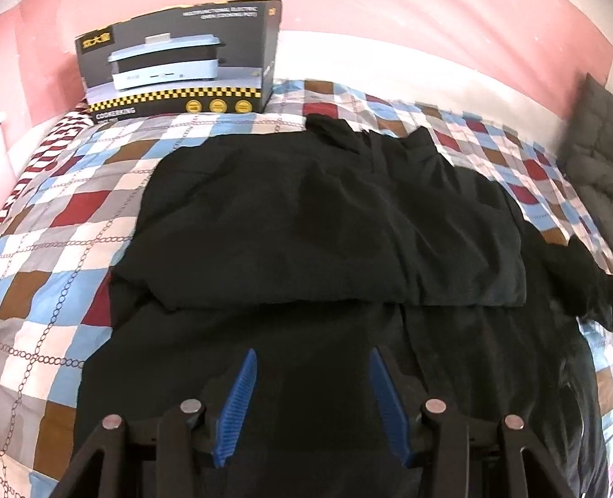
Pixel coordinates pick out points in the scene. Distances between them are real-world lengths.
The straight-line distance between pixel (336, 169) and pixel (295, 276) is 14.3 centimetres.
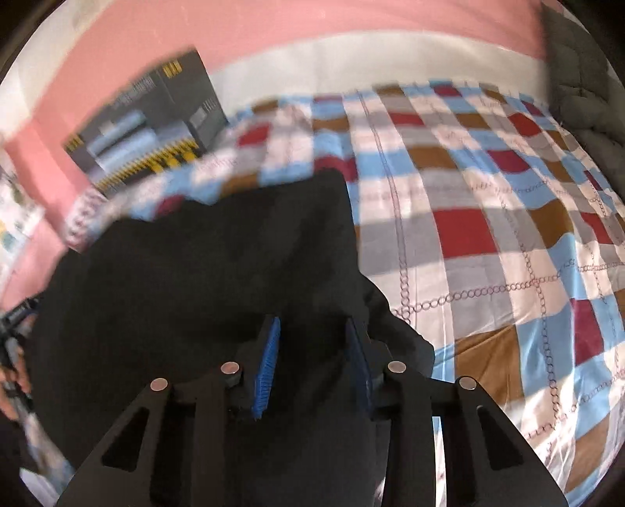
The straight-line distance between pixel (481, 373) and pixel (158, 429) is 19.7 centimetres.
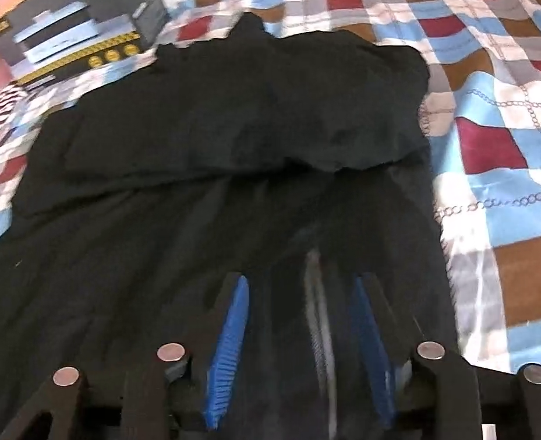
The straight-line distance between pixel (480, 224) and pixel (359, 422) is 18.8 centimetres.
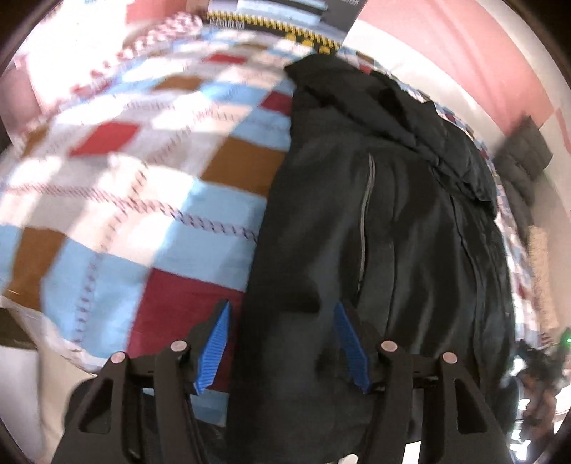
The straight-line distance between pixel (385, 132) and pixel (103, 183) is 34.6 centimetres.
